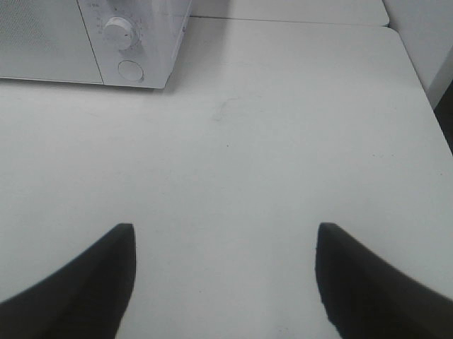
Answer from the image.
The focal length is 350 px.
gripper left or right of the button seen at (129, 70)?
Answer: right
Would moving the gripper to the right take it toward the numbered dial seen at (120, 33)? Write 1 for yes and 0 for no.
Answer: 0
